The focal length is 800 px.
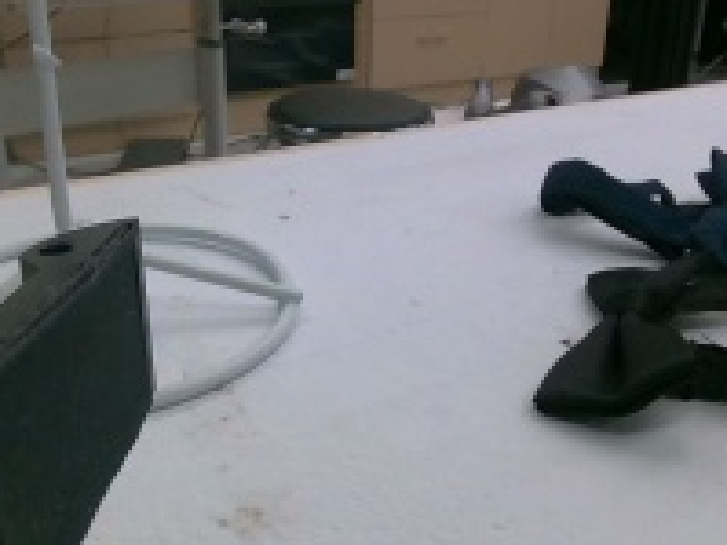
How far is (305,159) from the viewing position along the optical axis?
453 millimetres

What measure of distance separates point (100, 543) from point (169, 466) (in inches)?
1.13

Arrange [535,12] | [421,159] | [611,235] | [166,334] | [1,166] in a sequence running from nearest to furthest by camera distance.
1. [166,334]
2. [611,235]
3. [421,159]
4. [1,166]
5. [535,12]

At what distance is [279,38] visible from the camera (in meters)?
2.80

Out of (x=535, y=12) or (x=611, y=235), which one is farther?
(x=535, y=12)

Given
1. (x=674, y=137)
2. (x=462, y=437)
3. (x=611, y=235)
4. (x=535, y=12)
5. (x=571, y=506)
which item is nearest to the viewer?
(x=571, y=506)

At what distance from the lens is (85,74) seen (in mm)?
1821

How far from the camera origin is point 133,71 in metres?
1.91

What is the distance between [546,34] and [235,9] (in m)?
1.43

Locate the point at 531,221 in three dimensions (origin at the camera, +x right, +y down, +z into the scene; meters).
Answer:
(0.079, -0.024, 0.370)

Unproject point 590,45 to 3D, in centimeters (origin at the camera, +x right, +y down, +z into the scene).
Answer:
(103.6, -103.6, 353.8)

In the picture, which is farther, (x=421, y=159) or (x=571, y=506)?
(x=421, y=159)

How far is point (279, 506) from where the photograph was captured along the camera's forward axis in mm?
197

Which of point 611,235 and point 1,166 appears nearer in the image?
point 611,235

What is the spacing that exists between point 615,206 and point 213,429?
0.20 m

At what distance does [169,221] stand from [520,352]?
0.588 ft

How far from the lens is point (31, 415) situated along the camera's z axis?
0.07 metres

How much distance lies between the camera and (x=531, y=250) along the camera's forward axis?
1.117 feet

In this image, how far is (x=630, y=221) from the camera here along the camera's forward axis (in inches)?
13.02

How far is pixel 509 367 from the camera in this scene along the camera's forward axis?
255mm

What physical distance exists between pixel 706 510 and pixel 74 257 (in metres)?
0.17

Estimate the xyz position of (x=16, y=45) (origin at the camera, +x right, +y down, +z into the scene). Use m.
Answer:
(-1.042, -0.683, 2.374)

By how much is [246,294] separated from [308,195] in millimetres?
109
